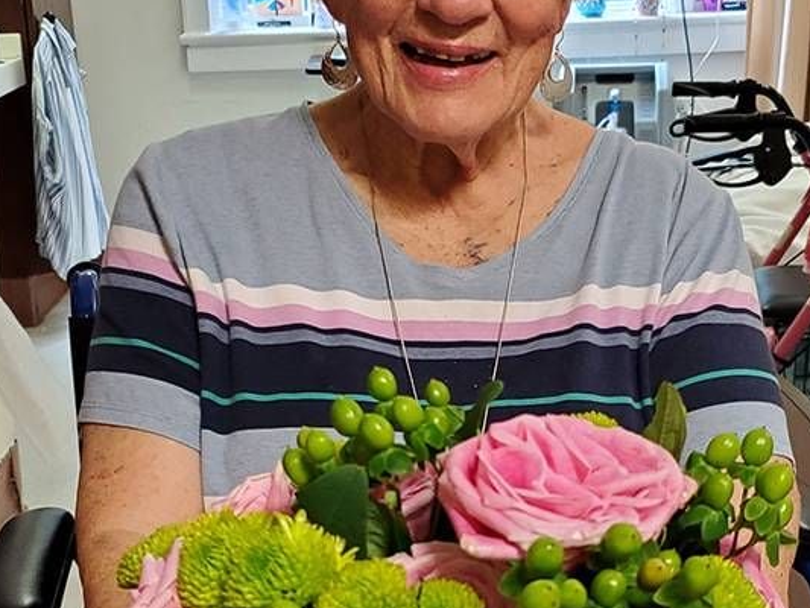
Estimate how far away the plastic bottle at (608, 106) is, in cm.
373.0
